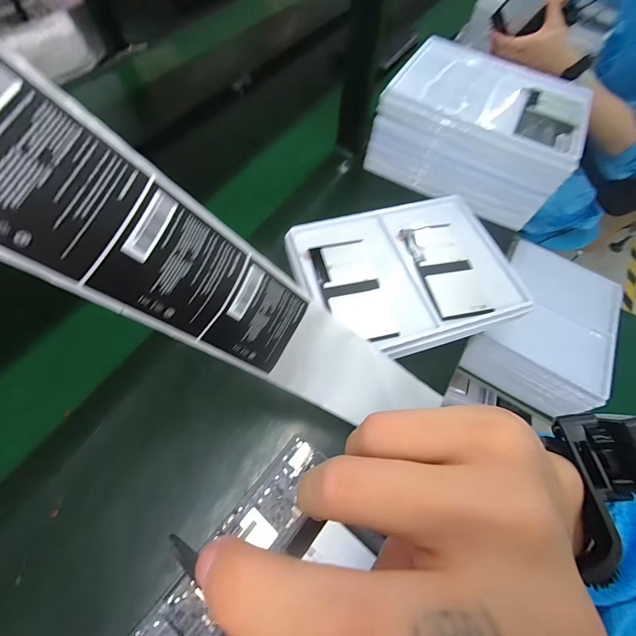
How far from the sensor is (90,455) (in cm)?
37.3

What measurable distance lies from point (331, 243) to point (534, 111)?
428 millimetres

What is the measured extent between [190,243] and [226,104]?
69.7cm

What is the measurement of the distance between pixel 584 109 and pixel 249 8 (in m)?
0.966

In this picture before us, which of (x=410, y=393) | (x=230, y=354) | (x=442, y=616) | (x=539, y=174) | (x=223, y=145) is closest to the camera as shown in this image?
(x=442, y=616)

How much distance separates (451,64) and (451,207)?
0.258 m

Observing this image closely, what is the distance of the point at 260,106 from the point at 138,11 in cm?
43.4

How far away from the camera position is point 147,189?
0.629ft

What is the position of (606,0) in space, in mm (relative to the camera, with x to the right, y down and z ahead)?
(681, -750, 747)

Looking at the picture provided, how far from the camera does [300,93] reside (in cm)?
76.4

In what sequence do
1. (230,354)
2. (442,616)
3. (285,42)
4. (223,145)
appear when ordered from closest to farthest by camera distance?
(442,616), (230,354), (223,145), (285,42)

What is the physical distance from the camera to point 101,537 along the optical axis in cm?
34.4

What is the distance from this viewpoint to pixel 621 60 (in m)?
0.655

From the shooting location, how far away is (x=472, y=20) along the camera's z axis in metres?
0.822

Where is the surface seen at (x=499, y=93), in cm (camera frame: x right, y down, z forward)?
(31.2, -38.7, 54.6)

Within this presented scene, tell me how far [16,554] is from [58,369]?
196 millimetres

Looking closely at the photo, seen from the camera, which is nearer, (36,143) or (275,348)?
(36,143)

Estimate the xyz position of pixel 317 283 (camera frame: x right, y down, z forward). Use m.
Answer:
(0.000, -0.051, 0.469)

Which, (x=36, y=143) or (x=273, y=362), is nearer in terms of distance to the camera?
(x=36, y=143)

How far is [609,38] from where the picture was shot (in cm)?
70.1

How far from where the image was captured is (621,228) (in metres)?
1.340

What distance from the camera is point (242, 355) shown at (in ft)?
0.878

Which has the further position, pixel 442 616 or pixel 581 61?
pixel 581 61
